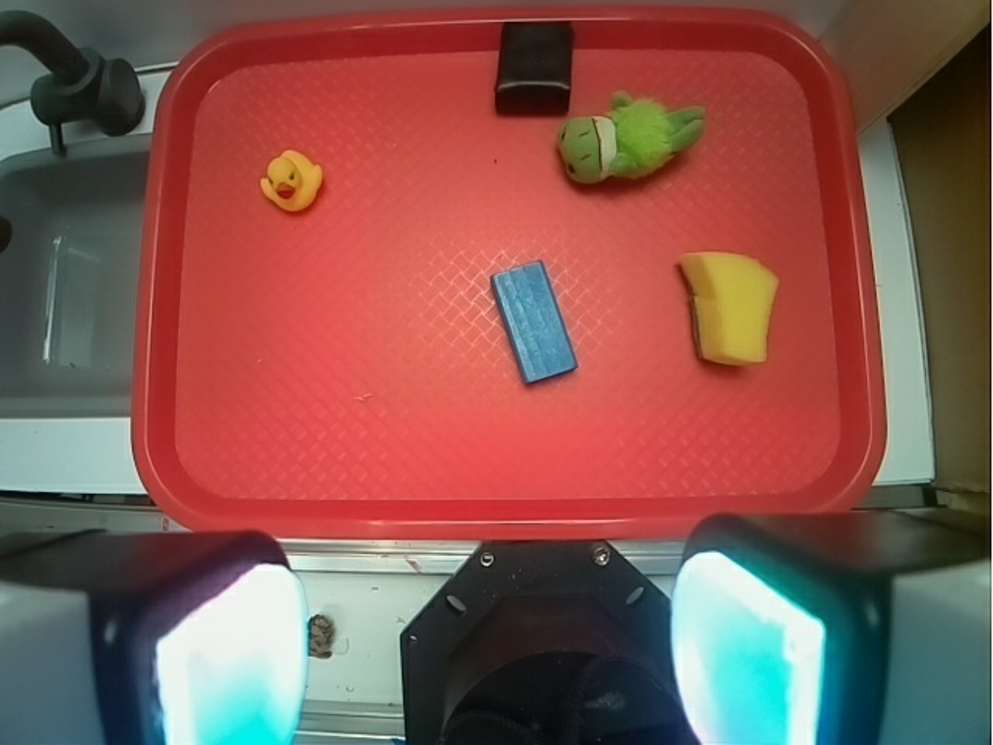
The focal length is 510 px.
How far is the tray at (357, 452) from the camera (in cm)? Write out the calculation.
True size ≈ 40.9 cm
Edges: (142, 277), (871, 271)
Size in the image = √((871 − 142)² + (277 − 271)²) = 729 px
Depth = focal length × true size ÷ size in the image = 510 × 40.9 ÷ 729 = 28.6 cm
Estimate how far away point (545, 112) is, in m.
0.29
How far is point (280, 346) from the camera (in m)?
0.29
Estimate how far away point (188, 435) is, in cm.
28.8
